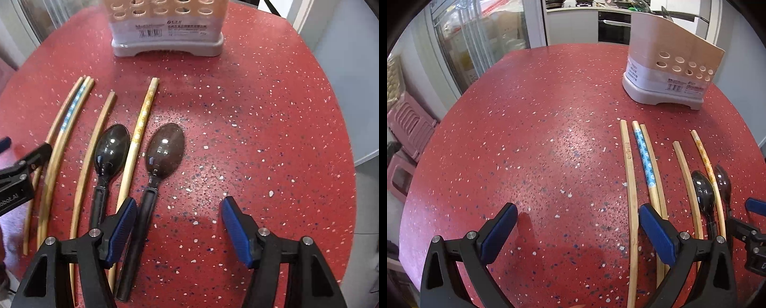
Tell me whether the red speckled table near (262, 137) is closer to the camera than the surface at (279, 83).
yes
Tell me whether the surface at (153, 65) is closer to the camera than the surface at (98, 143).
no
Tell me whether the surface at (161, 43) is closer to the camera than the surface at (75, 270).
no
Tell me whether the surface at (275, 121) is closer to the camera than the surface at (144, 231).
no
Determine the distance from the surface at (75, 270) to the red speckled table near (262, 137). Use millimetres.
223 mm
